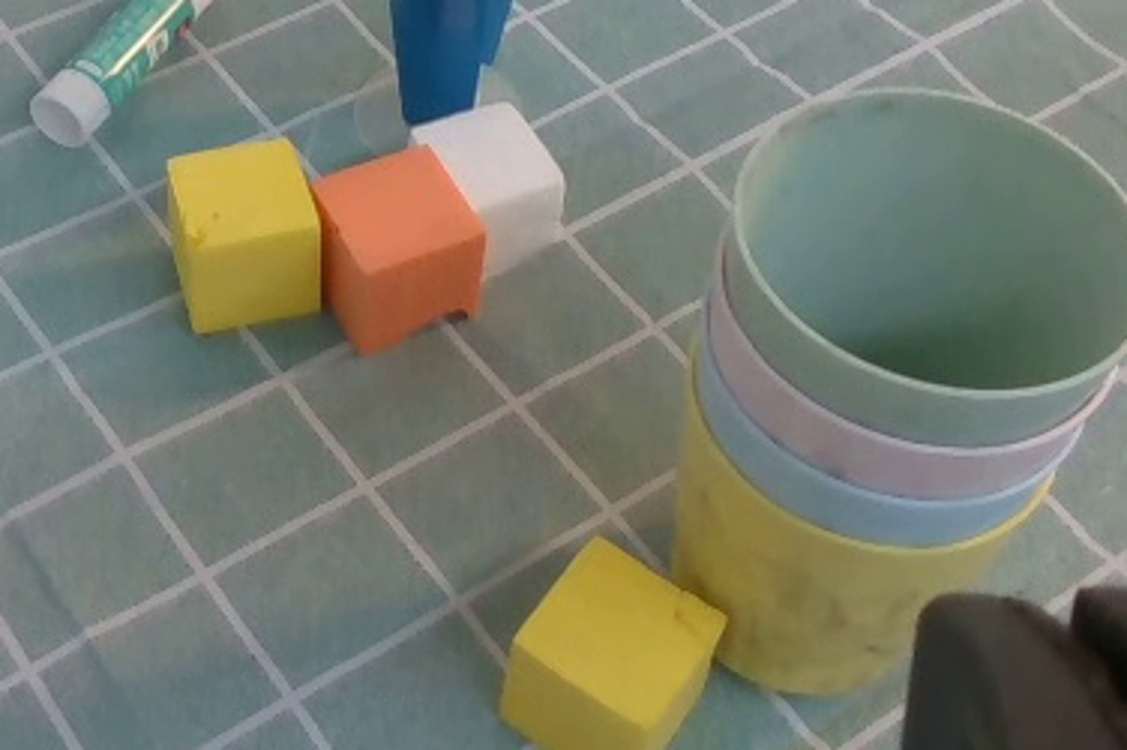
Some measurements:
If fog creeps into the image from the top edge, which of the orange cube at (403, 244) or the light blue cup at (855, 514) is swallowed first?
the orange cube

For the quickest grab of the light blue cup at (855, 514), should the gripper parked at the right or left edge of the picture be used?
right

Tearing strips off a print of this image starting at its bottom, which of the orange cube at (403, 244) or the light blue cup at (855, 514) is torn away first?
the light blue cup

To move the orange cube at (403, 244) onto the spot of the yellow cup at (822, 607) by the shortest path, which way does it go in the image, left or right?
right

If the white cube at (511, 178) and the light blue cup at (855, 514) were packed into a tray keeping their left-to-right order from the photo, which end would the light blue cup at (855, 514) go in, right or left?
right

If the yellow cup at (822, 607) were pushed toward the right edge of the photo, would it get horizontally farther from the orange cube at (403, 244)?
yes

